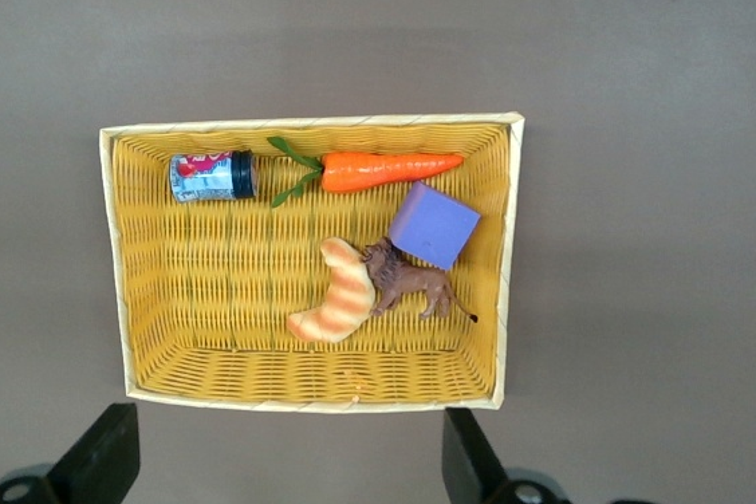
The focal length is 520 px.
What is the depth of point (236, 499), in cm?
62.1
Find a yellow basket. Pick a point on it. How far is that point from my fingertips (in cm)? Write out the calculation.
Where the fingertips would meet: pixel (296, 418), depth ~ 16.4 cm
Yellow basket: pixel (212, 274), depth ~ 56.8 cm
Forward = object depth - fingertip depth = 56.8 - 16.4 = 40.4 cm
Right of the fingertips ~ -11.8 cm
Down from the fingertips ~ -1.1 cm
Distance = sqrt(forward**2 + right**2 + down**2) = sqrt(40.4**2 + (-11.8)**2 + (-1.1)**2) = 42.1 cm
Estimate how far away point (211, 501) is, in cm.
62.4
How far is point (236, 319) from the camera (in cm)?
57.7
